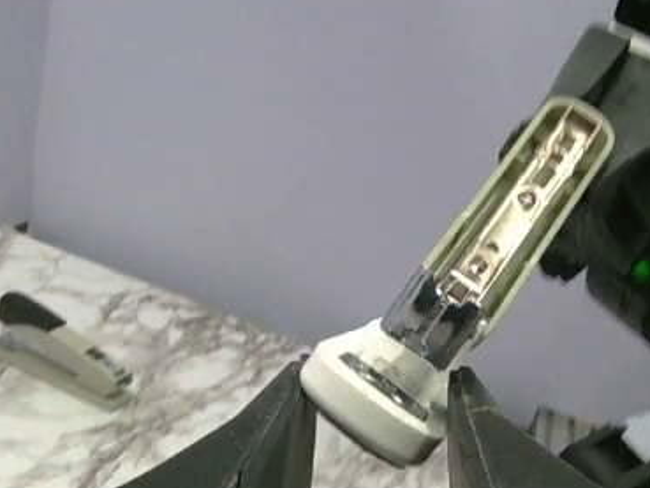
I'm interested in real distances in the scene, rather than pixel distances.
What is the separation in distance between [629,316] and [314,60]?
1.763 feet

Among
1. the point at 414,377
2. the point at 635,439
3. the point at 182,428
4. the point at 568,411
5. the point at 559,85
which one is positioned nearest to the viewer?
the point at 414,377

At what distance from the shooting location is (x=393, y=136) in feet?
2.71

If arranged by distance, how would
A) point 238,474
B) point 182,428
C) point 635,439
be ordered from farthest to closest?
point 182,428
point 635,439
point 238,474

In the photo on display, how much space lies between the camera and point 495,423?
0.10 meters

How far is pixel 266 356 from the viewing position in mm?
818

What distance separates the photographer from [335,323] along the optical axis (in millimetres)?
904

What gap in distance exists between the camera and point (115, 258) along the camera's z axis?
100.0 centimetres

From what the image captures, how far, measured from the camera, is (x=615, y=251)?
0.28m

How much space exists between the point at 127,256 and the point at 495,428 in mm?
939

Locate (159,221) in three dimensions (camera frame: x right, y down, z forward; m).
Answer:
(-0.218, -0.029, 0.961)

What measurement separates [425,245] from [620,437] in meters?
0.37

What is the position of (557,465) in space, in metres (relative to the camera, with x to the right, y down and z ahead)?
(0.031, 0.029, 0.086)

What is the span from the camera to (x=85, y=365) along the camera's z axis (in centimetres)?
65.5

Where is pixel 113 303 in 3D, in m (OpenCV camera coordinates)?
(-0.247, 0.072, 0.848)

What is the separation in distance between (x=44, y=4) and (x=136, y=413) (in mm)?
553

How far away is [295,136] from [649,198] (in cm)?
61.9

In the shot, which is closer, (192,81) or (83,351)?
(83,351)

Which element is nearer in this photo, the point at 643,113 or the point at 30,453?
the point at 643,113

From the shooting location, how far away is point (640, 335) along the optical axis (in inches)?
16.24

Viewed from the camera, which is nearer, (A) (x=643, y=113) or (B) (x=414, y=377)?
(B) (x=414, y=377)

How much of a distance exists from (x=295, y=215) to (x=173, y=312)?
191mm

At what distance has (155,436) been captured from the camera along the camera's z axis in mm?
635
